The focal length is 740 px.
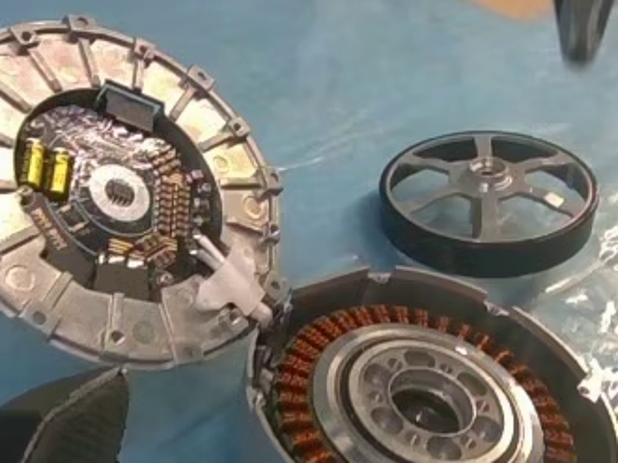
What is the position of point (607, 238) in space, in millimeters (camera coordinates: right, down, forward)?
(132, 4, 327)

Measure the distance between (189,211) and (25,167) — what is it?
4.2 cm

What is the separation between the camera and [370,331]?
19.4cm

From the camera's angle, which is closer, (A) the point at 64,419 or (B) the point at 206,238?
(A) the point at 64,419

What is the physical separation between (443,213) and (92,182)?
0.538 feet

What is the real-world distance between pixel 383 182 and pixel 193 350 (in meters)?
0.141

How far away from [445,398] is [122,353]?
0.081 m

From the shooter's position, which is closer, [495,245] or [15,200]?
[15,200]

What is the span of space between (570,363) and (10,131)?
0.150 meters

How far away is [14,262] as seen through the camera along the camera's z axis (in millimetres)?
158

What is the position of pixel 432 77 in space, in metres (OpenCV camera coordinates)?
(0.073, -0.089, 0.445)

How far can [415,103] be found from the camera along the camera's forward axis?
1.336 feet

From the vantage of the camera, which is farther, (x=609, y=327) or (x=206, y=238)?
(x=609, y=327)

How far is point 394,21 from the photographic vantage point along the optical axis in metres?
0.512

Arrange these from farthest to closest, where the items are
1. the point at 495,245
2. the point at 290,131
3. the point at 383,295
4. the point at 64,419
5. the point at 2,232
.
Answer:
the point at 290,131, the point at 495,245, the point at 383,295, the point at 2,232, the point at 64,419

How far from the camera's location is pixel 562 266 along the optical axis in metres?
0.300

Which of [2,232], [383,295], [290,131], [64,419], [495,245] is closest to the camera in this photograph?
[64,419]

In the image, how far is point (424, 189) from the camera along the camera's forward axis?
0.314 metres

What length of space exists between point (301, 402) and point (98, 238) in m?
0.062

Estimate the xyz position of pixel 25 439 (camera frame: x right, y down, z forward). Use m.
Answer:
(-0.028, 0.021, 0.071)

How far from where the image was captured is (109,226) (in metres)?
0.176

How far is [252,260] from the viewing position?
0.621ft

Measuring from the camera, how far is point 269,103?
1.212 feet
